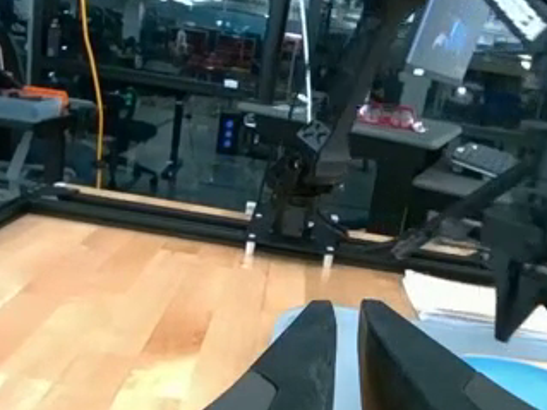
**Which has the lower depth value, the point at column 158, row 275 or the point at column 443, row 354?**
The point at column 443, row 354

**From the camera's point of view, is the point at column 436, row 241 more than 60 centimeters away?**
Yes

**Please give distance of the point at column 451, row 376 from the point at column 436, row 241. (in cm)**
87.7 centimeters

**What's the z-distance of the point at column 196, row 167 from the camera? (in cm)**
358.4 centimeters

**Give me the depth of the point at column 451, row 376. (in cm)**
6.9 centimeters

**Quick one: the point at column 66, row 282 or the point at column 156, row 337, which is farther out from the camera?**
The point at column 66, row 282

